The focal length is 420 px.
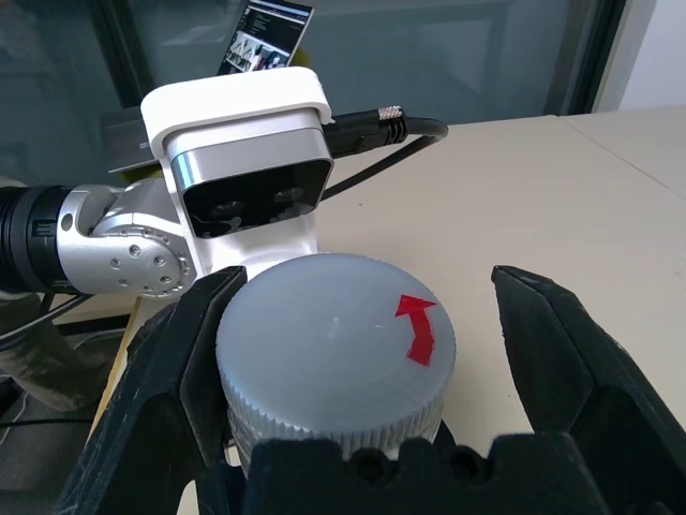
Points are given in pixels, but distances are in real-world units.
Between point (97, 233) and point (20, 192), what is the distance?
0.044 meters

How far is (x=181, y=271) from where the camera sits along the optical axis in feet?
0.598

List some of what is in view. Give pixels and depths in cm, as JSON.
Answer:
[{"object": "ridged grey cap", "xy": [334, 355], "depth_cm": 8.7}]

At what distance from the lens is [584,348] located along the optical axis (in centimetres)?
8.1

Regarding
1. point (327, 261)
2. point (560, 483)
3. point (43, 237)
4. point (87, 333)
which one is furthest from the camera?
point (87, 333)

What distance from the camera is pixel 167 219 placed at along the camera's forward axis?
0.575 ft

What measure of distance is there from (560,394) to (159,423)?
0.254ft

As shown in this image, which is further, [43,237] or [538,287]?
[43,237]

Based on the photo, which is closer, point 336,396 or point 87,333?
point 336,396

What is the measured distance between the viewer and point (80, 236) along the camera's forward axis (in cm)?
17.3

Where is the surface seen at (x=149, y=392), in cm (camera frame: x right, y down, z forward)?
(-3.2, 2.3, 7.3)

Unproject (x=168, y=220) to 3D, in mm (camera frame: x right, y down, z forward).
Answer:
(-69, -15, 175)

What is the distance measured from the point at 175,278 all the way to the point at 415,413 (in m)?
0.136

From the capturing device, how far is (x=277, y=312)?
0.095 meters

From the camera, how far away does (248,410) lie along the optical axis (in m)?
0.079

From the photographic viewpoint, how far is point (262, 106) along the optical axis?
0.367ft

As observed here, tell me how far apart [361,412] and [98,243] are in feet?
0.476

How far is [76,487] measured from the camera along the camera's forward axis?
0.201ft
